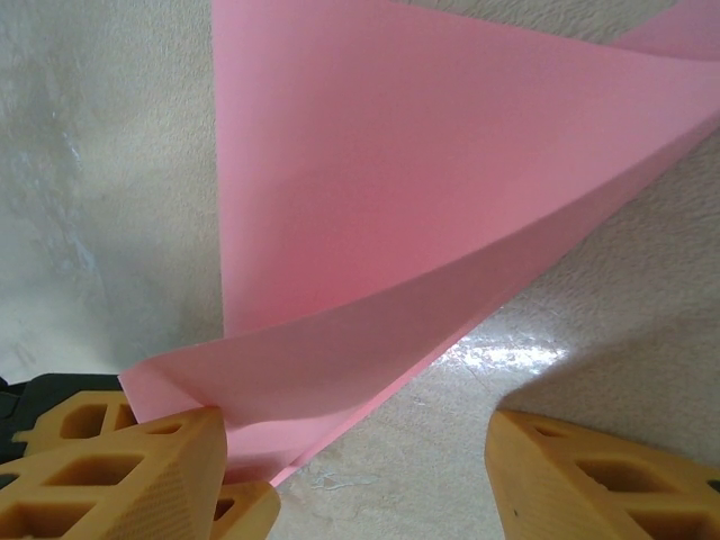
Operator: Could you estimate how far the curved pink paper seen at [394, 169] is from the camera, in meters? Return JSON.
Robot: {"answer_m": 0.080}
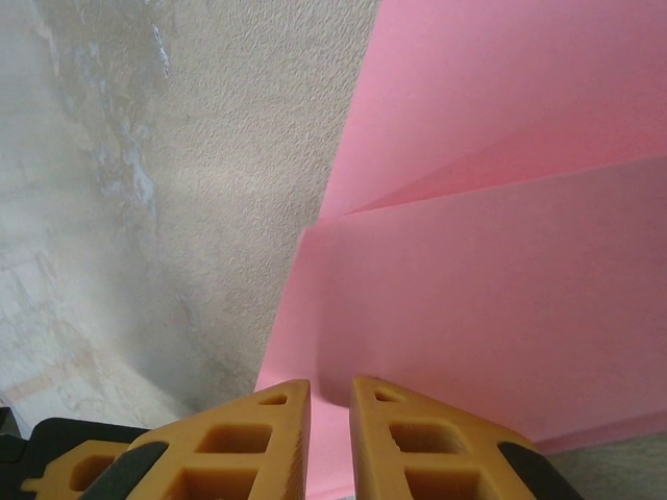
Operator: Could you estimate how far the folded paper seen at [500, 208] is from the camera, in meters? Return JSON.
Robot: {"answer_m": 0.059}
